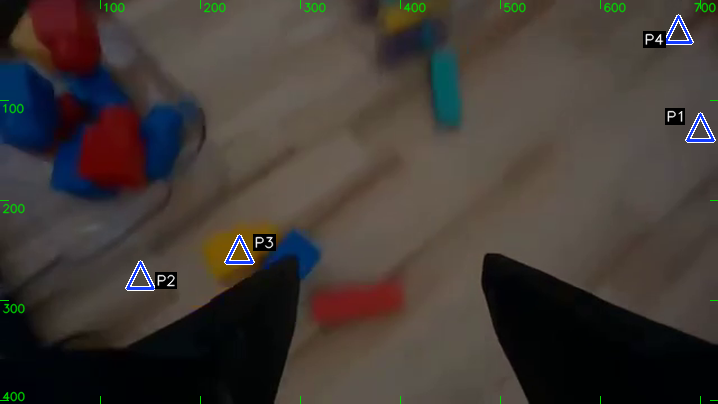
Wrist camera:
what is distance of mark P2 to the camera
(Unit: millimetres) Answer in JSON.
{"estimate_mm": 304}

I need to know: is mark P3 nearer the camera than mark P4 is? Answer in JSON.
{"estimate": true}

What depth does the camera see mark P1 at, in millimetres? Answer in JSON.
{"estimate_mm": 402}

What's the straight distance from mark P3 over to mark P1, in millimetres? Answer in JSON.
{"estimate_mm": 505}

